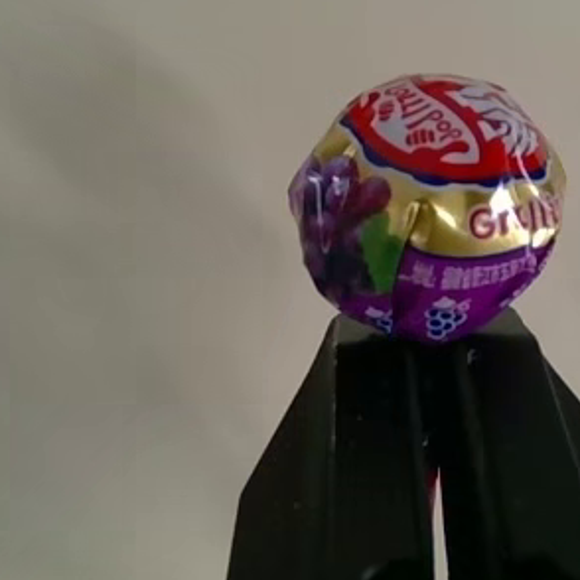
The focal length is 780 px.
To grasp the purple lollipop, the gripper must open about 0.028 m.
